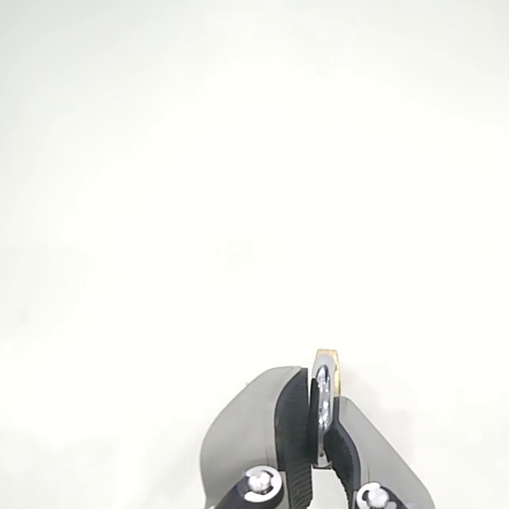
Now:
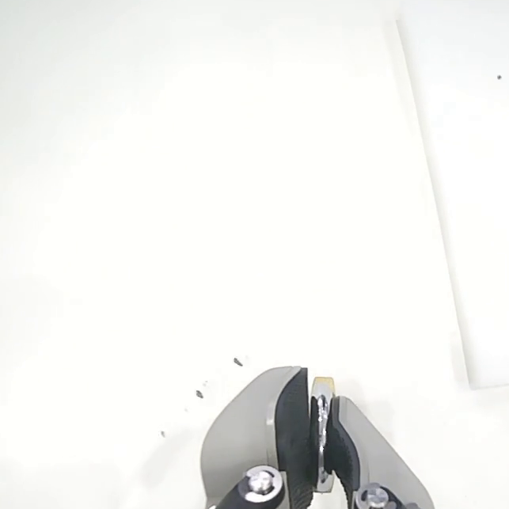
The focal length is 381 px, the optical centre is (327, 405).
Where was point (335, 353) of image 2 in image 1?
[427, 393]
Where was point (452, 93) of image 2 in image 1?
out of view
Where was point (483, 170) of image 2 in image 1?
out of view
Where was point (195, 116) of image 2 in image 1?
[323, 135]
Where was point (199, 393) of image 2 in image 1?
hidden
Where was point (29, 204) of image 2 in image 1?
[142, 196]
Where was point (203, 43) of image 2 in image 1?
[340, 63]
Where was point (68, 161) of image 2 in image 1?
[188, 159]
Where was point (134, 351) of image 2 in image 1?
[226, 361]
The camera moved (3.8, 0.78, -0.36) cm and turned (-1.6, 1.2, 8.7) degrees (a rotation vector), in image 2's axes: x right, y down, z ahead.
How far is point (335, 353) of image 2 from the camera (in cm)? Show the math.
In image 1: (427, 393)
Lens distortion: small
Corrected for the turn = (427, 393) rotated by (1.6, -1.2, -8.7) degrees = (415, 368)
Shift in x = 415 - 335 = 80 px
Pixels from centre = 415 - 327 = 88 px
Depth = (focal length * move right - pixels from centre * move ahead) / shift = (381 * 3.8 - 88 * (-0.36)) / 80 = (1447.8 - (-31.68)) / 80 = 1479.48 / 80 = 18.5 cm
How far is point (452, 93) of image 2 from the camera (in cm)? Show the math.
In image 1: out of view, so can't triangulate
Estimated depth: about 18.2 cm
